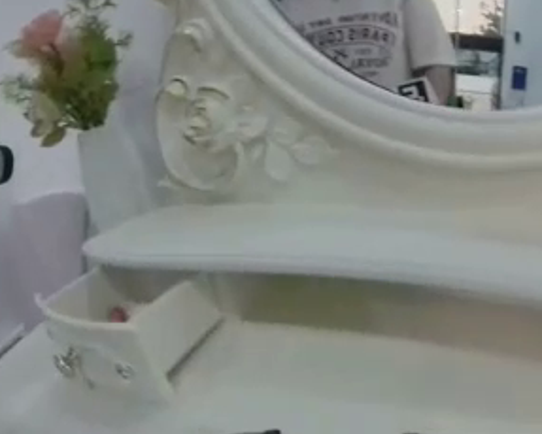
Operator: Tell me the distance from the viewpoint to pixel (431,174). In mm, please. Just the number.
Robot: 229
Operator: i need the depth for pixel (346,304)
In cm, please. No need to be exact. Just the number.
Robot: 27
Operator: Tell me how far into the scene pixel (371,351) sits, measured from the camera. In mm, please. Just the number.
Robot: 205
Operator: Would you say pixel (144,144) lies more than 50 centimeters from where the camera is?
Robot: No
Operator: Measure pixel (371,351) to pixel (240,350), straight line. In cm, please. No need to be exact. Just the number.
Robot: 11
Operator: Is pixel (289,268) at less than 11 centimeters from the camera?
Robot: No
